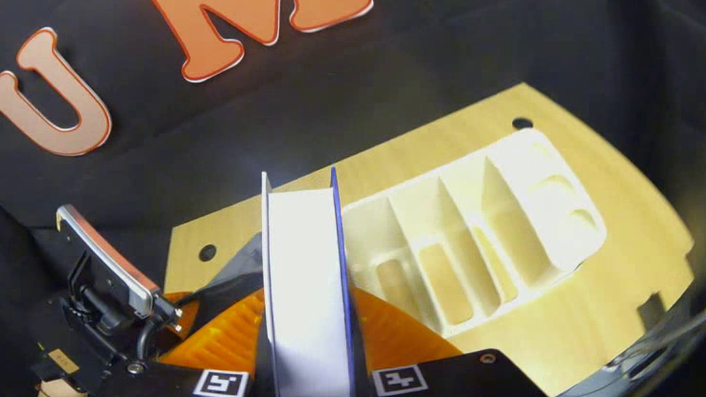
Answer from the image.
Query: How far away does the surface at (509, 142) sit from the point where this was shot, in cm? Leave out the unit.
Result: 41.4
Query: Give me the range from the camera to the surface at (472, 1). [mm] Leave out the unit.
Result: 463
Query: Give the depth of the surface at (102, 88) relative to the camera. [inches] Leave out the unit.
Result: 14.7
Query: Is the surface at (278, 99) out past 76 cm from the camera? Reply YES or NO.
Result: NO
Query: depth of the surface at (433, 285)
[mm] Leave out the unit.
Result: 483
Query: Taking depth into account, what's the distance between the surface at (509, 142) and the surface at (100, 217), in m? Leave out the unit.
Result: 0.915
